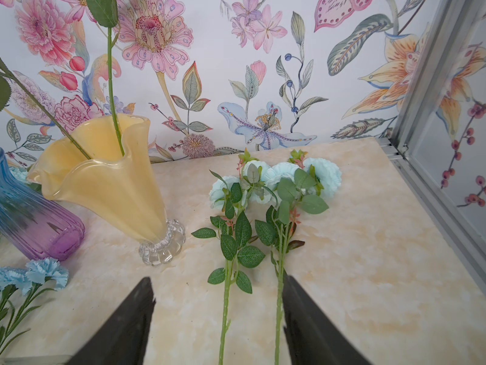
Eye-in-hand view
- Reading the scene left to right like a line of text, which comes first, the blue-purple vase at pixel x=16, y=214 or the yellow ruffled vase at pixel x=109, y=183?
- The blue-purple vase.
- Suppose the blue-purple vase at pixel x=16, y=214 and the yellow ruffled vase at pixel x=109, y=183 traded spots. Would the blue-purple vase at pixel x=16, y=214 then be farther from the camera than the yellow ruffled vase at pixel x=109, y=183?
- No.
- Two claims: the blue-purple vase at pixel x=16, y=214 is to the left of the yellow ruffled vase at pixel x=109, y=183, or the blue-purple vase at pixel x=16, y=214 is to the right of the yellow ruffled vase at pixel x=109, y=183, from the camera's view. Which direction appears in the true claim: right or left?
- Left.
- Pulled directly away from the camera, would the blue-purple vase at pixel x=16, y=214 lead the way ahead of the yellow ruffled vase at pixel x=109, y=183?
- Yes.
